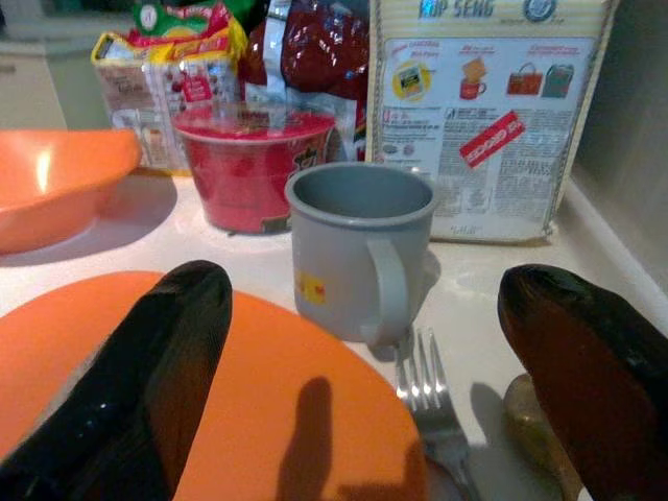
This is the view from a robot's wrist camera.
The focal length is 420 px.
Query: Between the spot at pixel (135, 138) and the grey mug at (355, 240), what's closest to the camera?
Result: the grey mug at (355, 240)
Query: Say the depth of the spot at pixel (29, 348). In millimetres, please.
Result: 211 millimeters
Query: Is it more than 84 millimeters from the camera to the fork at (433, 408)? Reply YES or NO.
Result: YES
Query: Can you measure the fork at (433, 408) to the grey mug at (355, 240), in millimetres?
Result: 84 millimeters
